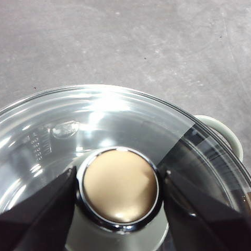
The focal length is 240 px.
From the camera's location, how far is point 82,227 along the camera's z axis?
0.120m

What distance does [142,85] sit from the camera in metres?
0.445

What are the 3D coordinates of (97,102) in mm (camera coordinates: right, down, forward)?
(-27, -23, 230)

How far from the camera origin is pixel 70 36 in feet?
1.602

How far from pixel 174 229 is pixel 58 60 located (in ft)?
1.312

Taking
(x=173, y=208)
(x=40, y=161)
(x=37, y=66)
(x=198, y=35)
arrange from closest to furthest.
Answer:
(x=173, y=208) < (x=40, y=161) < (x=37, y=66) < (x=198, y=35)

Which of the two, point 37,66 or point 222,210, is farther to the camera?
point 37,66

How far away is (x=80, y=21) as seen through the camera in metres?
0.526

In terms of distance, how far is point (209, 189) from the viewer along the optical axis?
0.712ft

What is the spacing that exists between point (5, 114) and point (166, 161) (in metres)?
0.153

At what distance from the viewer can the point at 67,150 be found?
9.35 inches

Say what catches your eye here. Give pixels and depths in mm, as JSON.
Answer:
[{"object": "round knob", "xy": [119, 187], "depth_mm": 116}, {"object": "lid", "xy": [52, 141], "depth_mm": 225}]

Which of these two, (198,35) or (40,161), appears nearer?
(40,161)

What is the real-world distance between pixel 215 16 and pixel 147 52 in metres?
0.270

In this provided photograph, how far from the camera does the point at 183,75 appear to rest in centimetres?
48.2

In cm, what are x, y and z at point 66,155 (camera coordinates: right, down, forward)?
(-6.0, 3.0, 23.8)

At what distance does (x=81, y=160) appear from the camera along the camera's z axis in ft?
0.518

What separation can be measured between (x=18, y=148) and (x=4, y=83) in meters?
0.229
